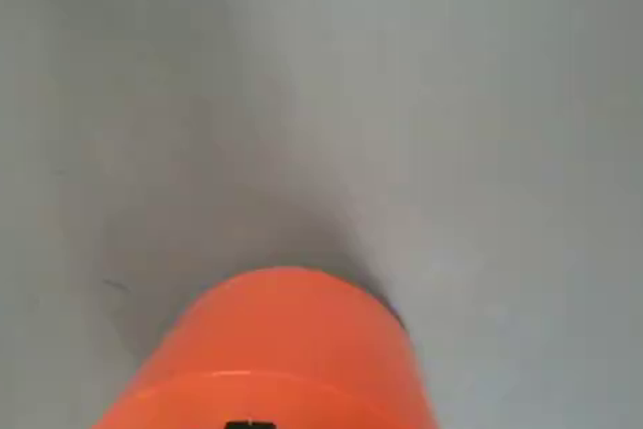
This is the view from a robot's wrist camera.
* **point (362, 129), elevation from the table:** 0.00 m
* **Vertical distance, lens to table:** 0.35 m
